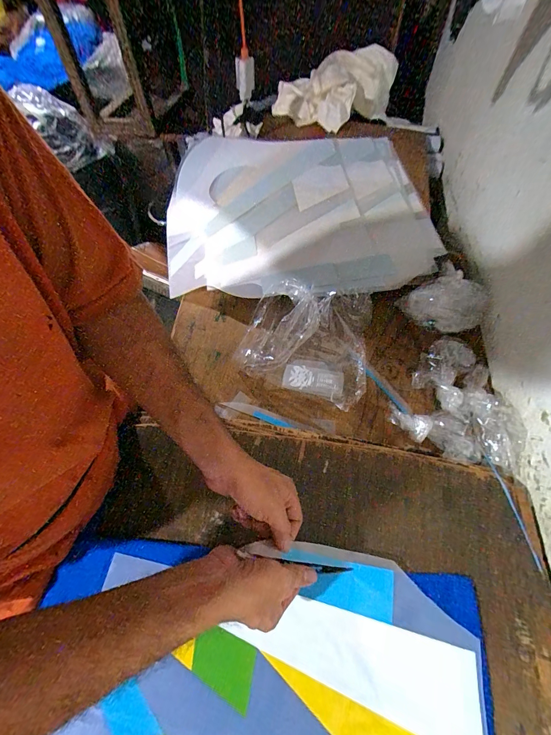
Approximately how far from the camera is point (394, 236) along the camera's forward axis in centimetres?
67.8

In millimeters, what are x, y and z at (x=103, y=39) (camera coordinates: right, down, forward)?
(-688, -1314, 1267)

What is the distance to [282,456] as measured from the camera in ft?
1.56

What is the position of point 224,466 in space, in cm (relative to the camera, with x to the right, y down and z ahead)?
(-5.4, 10.5, 33.6)

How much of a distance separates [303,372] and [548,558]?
421 mm

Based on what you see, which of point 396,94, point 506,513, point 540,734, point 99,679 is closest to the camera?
point 99,679

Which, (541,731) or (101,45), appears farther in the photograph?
(101,45)

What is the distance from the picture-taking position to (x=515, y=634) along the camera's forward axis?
36.6cm

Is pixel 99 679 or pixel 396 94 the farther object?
pixel 396 94

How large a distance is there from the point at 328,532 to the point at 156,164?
4.537 feet

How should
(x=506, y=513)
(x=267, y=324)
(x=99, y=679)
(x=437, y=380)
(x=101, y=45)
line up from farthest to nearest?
(x=101, y=45), (x=267, y=324), (x=437, y=380), (x=506, y=513), (x=99, y=679)

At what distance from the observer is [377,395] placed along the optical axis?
547 millimetres

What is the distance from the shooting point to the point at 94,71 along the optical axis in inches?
52.57

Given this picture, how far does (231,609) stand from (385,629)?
0.21 m

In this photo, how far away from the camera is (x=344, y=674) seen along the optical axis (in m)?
0.35

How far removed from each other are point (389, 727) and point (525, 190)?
813 millimetres

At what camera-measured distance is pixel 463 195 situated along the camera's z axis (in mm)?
754

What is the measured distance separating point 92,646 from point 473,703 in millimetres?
393

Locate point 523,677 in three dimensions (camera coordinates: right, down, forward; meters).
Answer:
(0.272, 0.341, 0.348)

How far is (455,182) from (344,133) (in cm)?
33.5

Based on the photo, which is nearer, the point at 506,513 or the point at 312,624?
the point at 312,624

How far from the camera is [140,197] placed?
135.9cm

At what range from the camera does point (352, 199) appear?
2.380ft
